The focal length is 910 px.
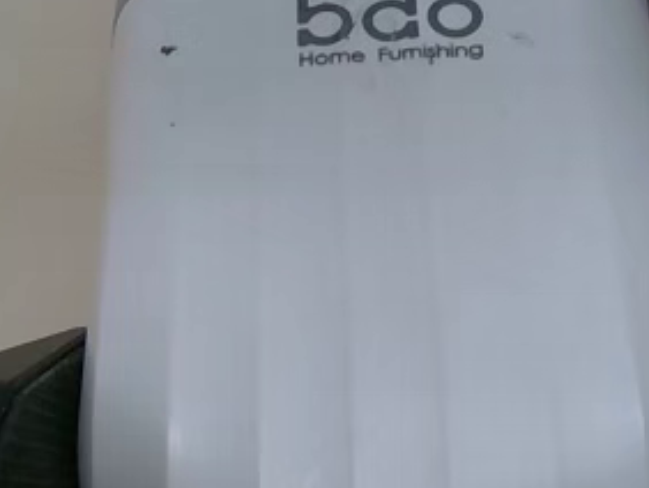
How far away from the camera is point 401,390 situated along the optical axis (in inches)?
2.92

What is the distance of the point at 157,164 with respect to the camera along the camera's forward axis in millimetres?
88

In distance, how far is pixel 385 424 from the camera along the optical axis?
7.3cm

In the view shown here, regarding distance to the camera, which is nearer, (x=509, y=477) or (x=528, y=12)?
(x=509, y=477)

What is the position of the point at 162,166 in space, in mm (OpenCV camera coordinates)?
(-16, -7, 88)

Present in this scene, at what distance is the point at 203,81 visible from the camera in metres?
0.093

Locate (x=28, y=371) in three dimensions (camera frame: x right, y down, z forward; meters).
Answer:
(-0.027, 0.012, 0.081)

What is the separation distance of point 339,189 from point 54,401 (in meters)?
0.033

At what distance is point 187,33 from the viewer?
0.096 m

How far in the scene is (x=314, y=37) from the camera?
3.70 inches

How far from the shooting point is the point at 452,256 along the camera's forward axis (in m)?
0.080

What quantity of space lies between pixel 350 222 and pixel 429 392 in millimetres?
18

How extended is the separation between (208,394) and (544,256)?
0.032m

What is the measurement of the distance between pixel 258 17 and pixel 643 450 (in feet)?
0.187

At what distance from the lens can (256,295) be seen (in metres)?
0.080

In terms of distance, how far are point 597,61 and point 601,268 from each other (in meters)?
0.024

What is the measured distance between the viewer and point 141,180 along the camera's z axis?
3.47 inches

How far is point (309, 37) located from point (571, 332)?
0.040 meters

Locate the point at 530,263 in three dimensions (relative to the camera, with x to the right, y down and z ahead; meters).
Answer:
(0.018, 0.002, 0.079)
